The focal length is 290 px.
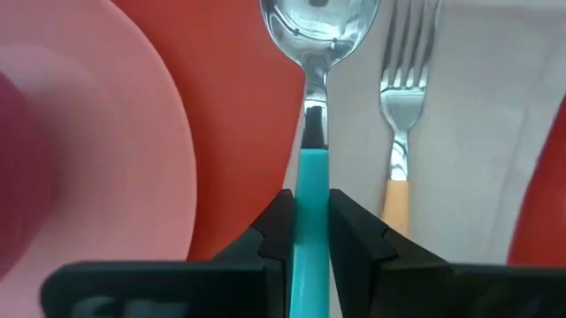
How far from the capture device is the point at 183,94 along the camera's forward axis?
0.167 metres

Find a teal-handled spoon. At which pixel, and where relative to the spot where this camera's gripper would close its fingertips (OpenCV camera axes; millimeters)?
(311, 88), offset (0, -45, -2)

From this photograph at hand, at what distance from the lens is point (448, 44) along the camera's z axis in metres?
0.141

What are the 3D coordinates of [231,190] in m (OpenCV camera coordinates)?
(-0.029, 0.018, 0.165)

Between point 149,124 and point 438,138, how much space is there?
0.152 m

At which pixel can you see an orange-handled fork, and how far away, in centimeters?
(402, 105), 14.7 centimeters

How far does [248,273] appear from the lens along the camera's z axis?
34 millimetres

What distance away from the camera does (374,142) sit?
0.149 meters

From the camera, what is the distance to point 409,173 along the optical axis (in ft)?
0.477

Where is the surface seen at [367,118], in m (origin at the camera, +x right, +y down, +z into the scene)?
(0.045, -0.021, 0.150)

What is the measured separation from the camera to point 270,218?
7.8cm

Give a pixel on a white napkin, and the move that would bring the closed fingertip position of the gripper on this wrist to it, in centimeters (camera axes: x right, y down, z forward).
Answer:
(478,115), offset (8.6, -4.0, 3.0)

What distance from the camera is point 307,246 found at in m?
0.088

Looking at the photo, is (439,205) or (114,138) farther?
(114,138)

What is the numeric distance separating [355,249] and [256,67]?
0.124 metres

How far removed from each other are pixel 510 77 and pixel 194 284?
16.5 centimetres

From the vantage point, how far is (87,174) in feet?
0.546

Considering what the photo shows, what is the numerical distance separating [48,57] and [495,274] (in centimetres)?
21.8

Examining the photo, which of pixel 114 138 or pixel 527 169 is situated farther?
pixel 114 138
